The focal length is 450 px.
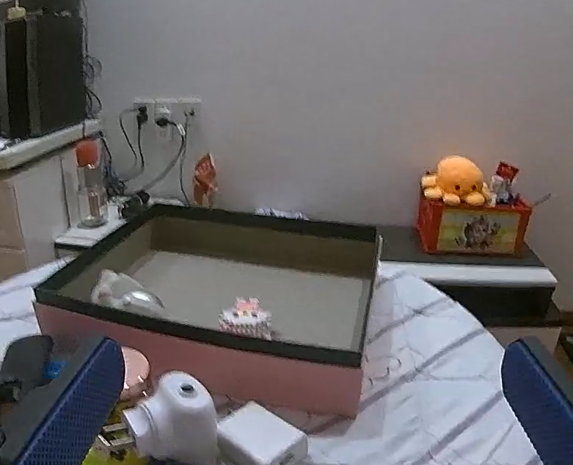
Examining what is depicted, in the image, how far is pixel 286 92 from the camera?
1350mm

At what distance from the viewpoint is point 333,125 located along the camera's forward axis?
4.504 ft

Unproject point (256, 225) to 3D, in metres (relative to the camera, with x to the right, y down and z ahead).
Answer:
(-0.034, -0.008, 0.514)

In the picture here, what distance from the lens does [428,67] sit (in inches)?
50.04

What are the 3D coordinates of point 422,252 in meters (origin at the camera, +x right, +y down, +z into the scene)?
(0.397, 0.061, 1.279)

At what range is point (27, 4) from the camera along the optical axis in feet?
3.426

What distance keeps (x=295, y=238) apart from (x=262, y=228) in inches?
1.55

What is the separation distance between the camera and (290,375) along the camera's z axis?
0.979 ft

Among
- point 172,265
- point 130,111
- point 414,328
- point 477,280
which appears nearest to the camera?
point 414,328

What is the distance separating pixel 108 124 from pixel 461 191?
1158 mm

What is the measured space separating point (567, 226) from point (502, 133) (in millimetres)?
444

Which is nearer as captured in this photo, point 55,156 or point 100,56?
point 55,156

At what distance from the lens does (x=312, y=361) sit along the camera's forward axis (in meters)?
0.291

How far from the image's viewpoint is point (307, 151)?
4.636 ft

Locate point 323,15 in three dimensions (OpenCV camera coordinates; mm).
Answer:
(107, -651, 1249)

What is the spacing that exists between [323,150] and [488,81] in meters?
0.577

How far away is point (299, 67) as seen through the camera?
4.319 ft

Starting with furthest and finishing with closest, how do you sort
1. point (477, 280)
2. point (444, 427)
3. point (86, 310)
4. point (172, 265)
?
point (477, 280), point (172, 265), point (86, 310), point (444, 427)

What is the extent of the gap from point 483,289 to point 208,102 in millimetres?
997

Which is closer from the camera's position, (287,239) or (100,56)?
(287,239)

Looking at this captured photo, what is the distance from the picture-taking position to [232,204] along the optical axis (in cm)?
150.7

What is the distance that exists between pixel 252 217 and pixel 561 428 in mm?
456

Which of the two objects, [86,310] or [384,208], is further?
[384,208]
